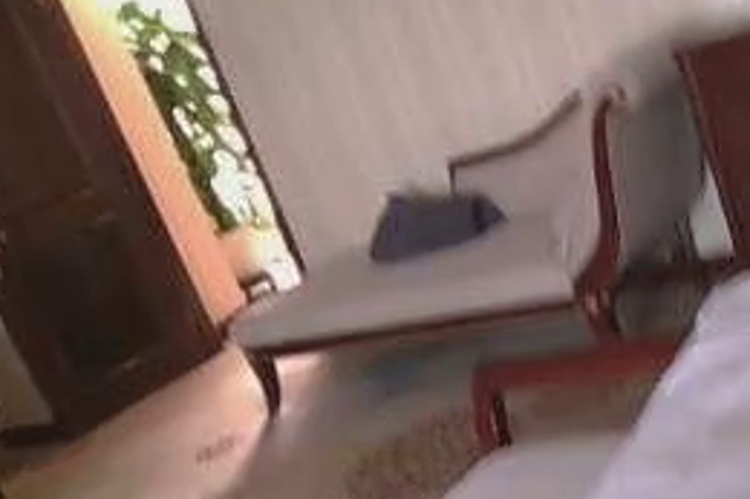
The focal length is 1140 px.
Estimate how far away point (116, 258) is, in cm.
505.7
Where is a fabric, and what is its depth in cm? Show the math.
Location: (416, 226)
Opposite edges: (376, 227), (488, 227)
Apparent span = 488 - 376 = 112 px
Physical span ≈ 42.3 cm
Distance = focal length * physical span / apparent span = 1140 * 42.3 / 112 = 430.6 cm
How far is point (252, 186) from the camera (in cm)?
492.4
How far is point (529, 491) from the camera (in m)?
1.87
